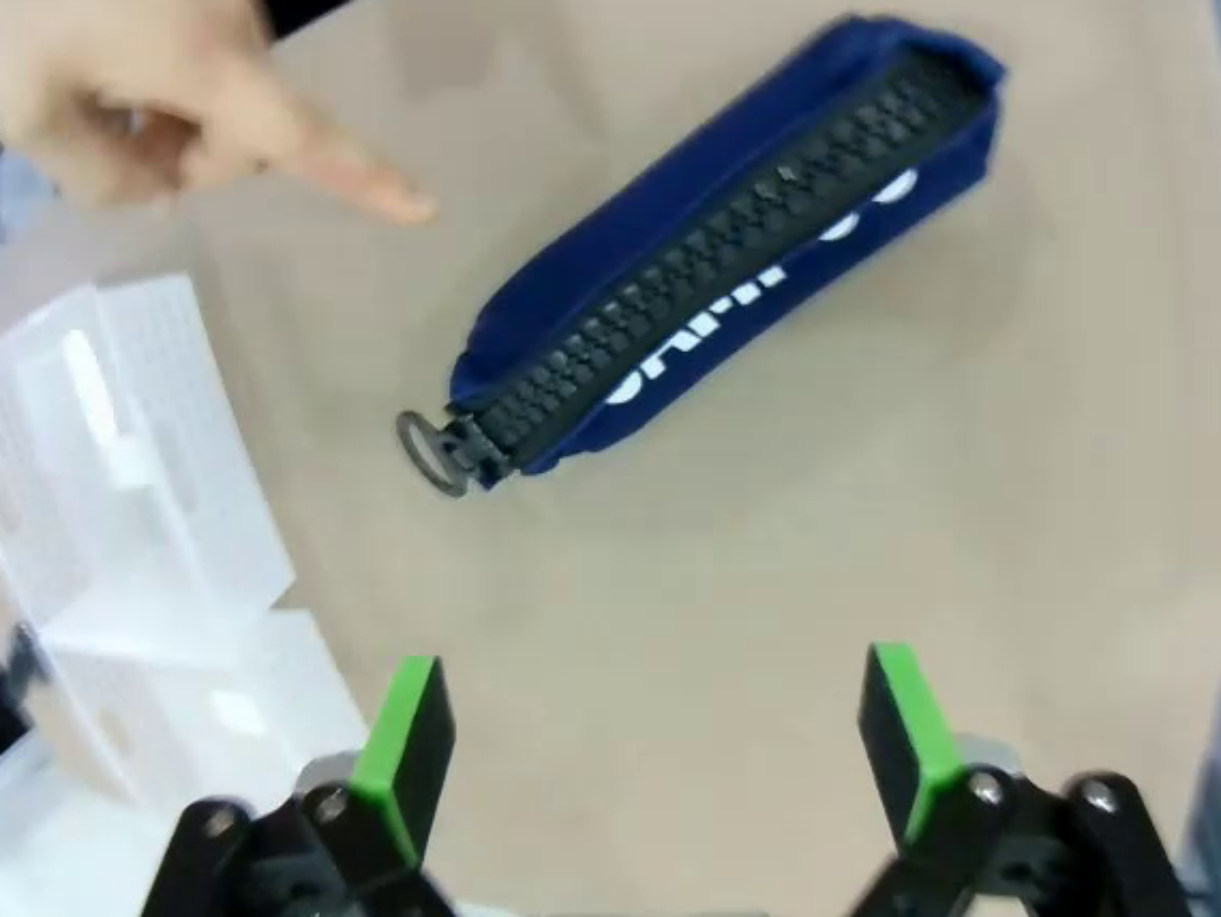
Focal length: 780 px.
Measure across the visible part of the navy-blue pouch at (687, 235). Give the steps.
True span ≈ 7.4 cm
Opposite edges: (642, 174), (757, 332)
Apparent span = √((757 − 642)² + (332 − 174)²) = 195 px
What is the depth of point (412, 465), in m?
0.378
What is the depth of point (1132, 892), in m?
0.066
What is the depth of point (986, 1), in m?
0.230
